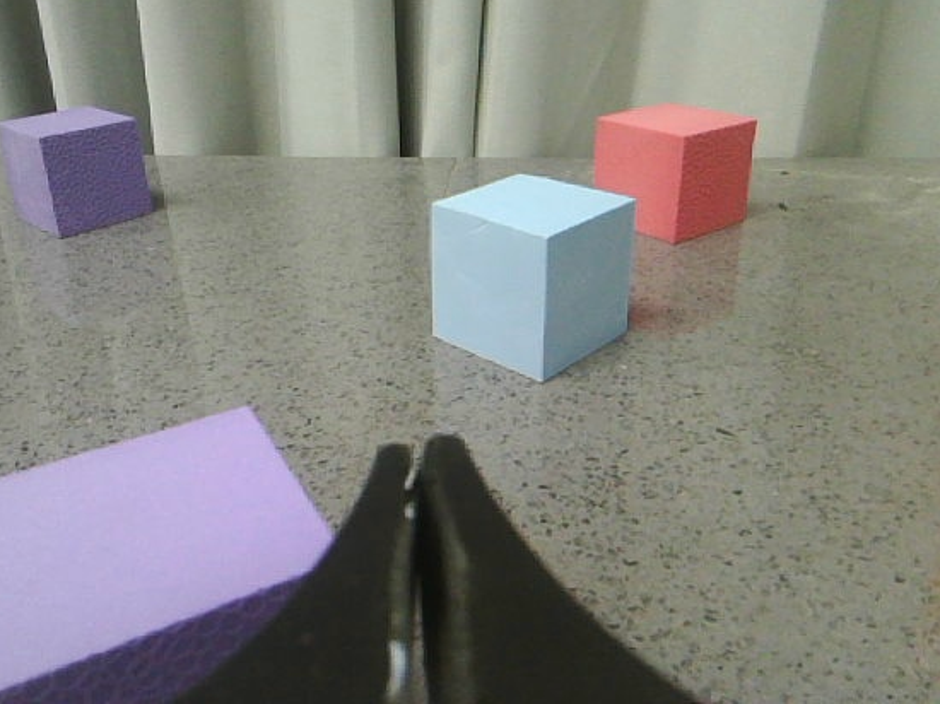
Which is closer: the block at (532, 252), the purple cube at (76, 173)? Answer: The block
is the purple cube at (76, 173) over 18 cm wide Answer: No
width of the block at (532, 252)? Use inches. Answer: 3.2 in
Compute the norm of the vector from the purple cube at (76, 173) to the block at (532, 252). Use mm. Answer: 300 mm
